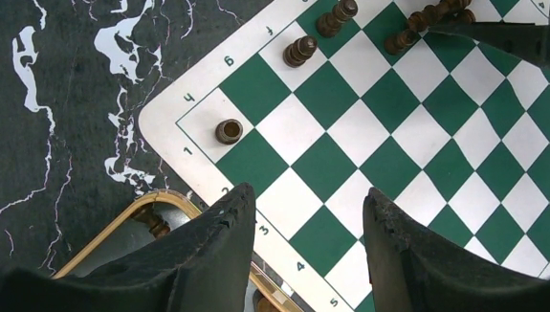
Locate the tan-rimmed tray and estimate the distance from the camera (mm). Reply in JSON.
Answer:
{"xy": [136, 204], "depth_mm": 223}

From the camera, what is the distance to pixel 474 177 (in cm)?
32.3

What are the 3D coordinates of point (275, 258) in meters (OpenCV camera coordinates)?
(0.002, 0.071, 0.290)

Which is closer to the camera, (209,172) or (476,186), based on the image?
(209,172)

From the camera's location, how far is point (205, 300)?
0.083m

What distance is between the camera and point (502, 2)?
331 millimetres

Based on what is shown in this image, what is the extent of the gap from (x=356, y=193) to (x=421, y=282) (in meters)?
0.237

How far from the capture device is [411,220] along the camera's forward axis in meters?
0.104

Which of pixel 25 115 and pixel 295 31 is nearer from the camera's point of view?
pixel 25 115

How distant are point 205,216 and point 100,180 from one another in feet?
0.597

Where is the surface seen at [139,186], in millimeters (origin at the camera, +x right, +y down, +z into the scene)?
(-86, 19, 275)

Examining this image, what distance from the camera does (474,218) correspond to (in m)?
0.323

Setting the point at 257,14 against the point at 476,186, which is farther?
the point at 476,186

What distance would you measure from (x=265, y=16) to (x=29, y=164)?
17.7 centimetres

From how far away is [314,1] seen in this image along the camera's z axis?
298mm

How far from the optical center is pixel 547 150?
1.111 ft

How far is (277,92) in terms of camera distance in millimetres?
292

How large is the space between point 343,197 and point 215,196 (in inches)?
3.61
